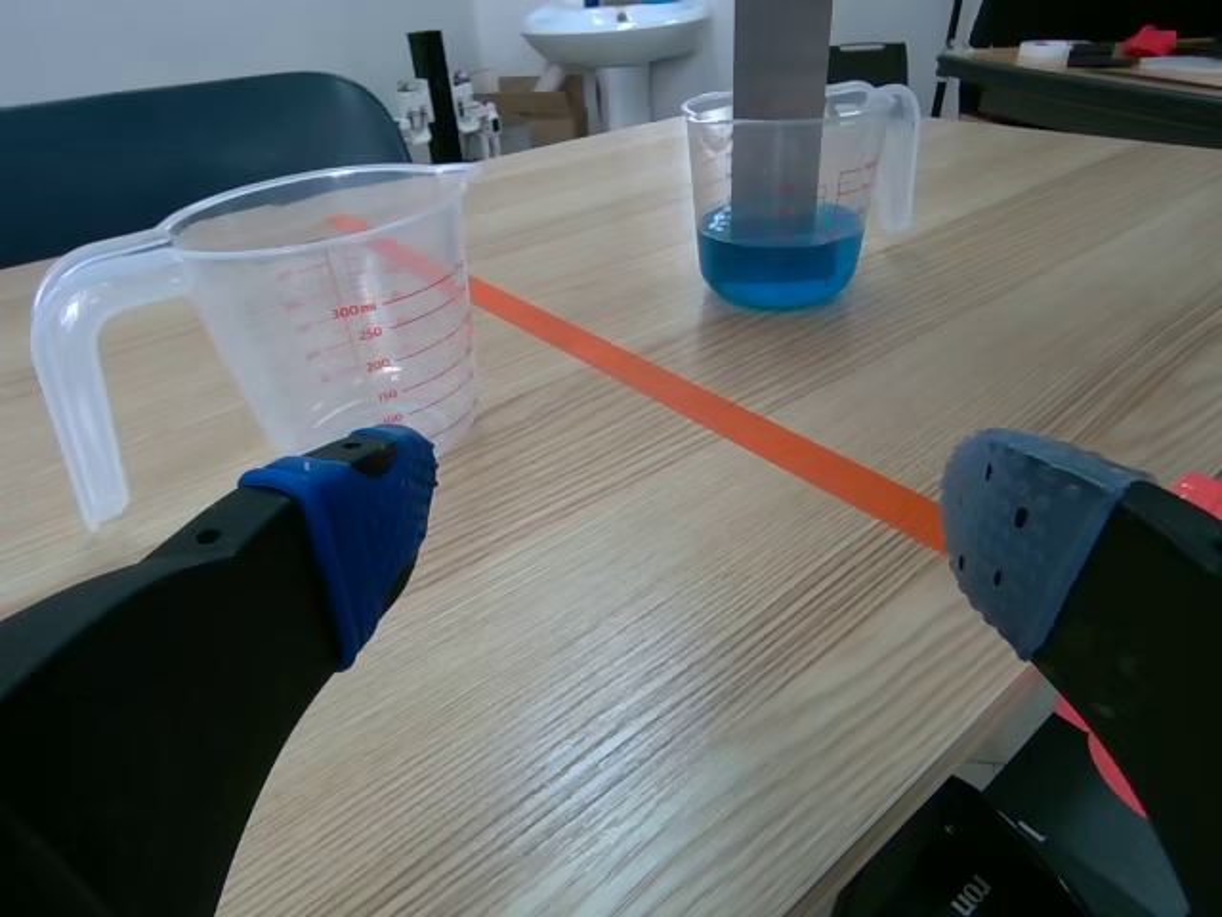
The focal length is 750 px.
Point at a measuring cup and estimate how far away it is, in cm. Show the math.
Position in the image: (783, 190)
Endpoints: (802, 120), (816, 303)
Apparent size = √((816 - 802)² + (303 - 120)²) = 184 px
Real size ≈ 8.1 cm
Distance = focal length · real size / apparent size = 750 · 8.1 / 184 = 33.0 cm
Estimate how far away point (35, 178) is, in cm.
61.6
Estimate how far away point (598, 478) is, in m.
0.25
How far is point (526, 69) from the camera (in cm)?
241.9
